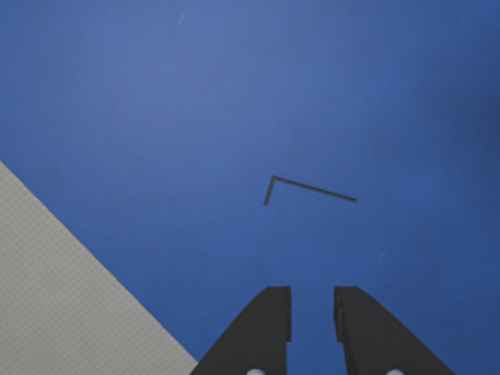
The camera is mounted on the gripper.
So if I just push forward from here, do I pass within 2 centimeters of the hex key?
no
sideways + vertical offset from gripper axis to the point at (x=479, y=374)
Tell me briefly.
16.9 centimeters to the right and 22.5 centimeters down.
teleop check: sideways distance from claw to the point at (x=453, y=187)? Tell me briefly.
Estimate: 13.1 centimeters to the right.
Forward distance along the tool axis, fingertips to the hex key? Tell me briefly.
Close to 22.7 centimeters.
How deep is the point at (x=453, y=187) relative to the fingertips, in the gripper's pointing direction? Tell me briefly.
Looks like 23.1 centimeters.
